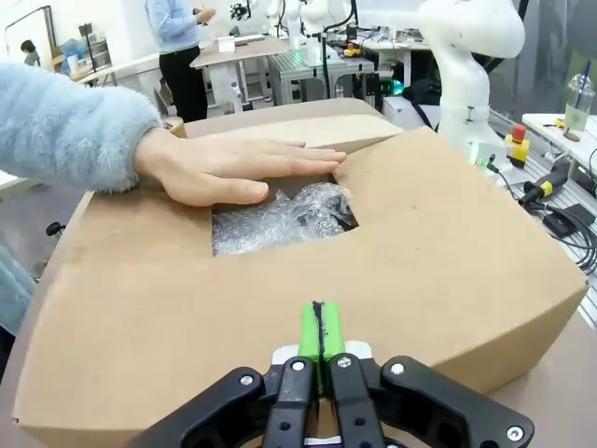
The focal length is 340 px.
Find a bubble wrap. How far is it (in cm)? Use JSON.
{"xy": [284, 221], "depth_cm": 24.2}
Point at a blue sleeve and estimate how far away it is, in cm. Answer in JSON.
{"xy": [73, 134], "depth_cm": 24.0}
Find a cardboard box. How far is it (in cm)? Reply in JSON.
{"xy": [449, 279], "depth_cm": 17.1}
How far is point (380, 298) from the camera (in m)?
0.168
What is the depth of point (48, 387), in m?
0.127
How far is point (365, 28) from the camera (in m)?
2.092
